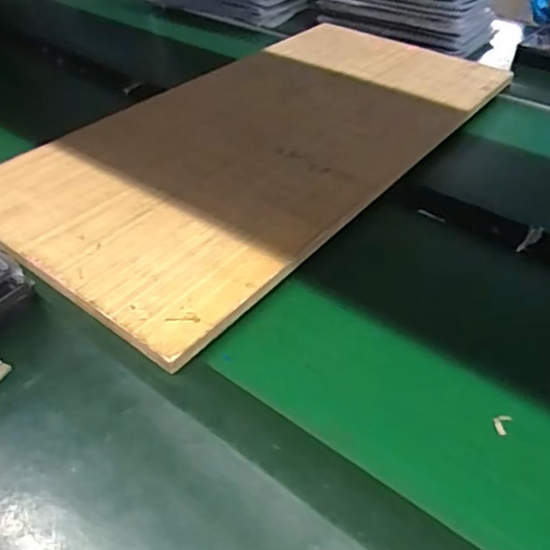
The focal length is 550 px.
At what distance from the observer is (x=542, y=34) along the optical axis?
95.1cm

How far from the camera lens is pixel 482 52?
3.187 feet

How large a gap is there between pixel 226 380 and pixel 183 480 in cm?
8.3

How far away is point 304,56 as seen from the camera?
0.85m

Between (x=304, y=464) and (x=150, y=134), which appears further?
(x=150, y=134)

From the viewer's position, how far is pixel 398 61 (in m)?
0.84

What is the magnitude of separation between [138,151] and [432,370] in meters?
0.41

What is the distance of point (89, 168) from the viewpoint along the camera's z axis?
1.963 feet

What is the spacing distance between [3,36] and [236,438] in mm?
955

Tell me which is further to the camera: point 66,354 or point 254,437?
point 66,354

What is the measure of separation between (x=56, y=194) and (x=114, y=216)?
0.08 metres

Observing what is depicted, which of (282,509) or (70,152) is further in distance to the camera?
(70,152)

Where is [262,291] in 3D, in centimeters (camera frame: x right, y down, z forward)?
(-1.1, 1.4, 47.2)

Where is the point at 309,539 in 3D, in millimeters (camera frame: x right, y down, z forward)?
(20, 156, 333)

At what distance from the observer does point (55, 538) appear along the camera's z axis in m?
0.34

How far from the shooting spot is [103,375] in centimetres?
41.1

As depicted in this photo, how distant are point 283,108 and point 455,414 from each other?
44.1 cm

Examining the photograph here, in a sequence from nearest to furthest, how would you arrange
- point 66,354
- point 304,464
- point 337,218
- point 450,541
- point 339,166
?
point 450,541 → point 304,464 → point 66,354 → point 337,218 → point 339,166

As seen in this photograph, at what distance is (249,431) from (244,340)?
0.09 metres

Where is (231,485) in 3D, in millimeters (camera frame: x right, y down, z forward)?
(-28, 134, 355)

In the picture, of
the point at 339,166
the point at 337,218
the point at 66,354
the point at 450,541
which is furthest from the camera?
the point at 339,166

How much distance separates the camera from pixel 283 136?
0.64 m

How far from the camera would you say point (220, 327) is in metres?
0.44
